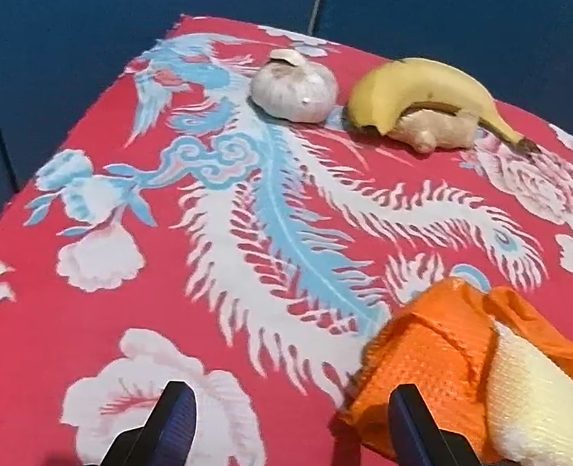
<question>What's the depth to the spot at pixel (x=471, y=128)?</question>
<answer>Approximately 28.7 centimetres.</answer>
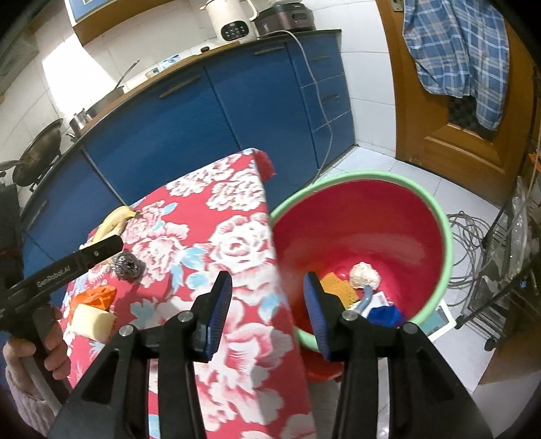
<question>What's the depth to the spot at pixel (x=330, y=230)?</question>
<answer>Approximately 36.0 centimetres.</answer>
